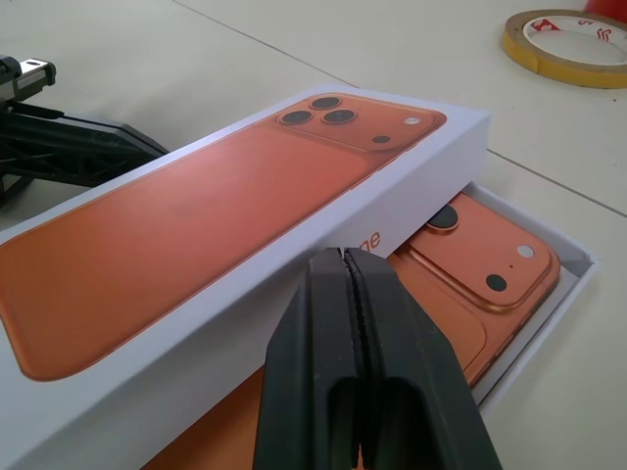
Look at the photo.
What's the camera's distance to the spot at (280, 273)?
about 9.6 cm
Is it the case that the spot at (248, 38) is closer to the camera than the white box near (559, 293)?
nope
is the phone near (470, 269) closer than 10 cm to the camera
nope
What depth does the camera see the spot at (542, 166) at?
about 20.5 cm
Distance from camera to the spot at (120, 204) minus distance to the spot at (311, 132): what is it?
about -2.8 cm
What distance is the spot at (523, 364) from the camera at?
about 12.3 cm
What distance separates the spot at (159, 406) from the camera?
about 8.5 cm
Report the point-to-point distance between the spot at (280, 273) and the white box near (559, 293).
about 11.1 cm
